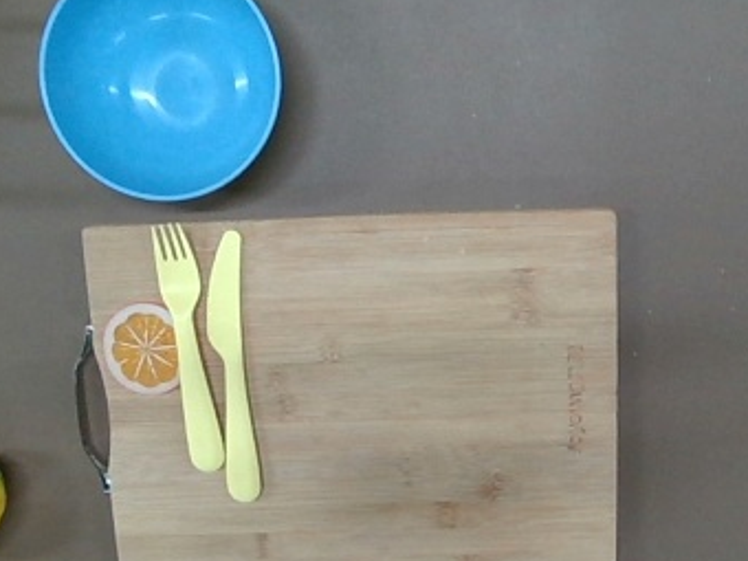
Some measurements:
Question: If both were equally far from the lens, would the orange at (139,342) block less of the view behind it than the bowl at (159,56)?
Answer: yes

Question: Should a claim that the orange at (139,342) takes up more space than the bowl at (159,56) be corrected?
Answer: yes

